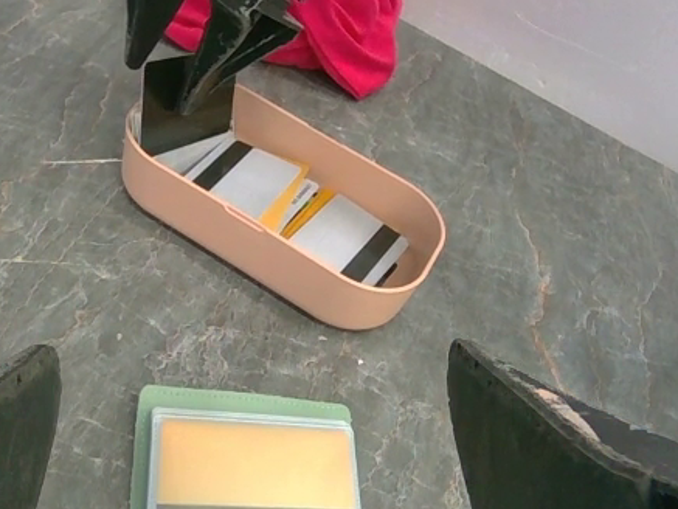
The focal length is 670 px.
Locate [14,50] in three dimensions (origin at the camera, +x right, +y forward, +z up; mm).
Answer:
(-221, 438, 140)

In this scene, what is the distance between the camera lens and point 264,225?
0.345 m

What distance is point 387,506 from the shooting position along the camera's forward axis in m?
0.315

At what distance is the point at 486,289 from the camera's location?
444 mm

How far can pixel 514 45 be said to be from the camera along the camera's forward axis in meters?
0.678

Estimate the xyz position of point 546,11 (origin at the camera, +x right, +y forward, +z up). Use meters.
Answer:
(0.188, 0.649, 0.223)

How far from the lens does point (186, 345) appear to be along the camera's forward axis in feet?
1.097

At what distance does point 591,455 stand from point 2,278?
0.307 metres

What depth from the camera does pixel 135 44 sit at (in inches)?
13.69

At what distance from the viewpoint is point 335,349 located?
36.7 centimetres

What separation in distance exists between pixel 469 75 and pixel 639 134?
17.9 cm

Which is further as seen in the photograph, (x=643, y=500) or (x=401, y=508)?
(x=401, y=508)

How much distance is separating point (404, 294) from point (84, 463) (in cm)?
18.0

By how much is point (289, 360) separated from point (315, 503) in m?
0.085

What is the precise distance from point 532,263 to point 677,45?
28.7cm

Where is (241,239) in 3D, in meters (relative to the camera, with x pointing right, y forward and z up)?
(-0.053, 0.356, 0.008)

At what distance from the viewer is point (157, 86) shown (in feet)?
1.192

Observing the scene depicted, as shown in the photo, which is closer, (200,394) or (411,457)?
(200,394)

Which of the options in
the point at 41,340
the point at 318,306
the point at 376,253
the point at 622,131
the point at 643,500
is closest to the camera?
the point at 643,500

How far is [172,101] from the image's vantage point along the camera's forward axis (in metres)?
0.378

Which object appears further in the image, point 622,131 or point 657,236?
point 622,131

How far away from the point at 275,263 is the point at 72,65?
224mm

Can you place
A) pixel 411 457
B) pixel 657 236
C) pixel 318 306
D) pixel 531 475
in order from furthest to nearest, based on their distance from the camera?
pixel 657 236 > pixel 318 306 > pixel 411 457 > pixel 531 475
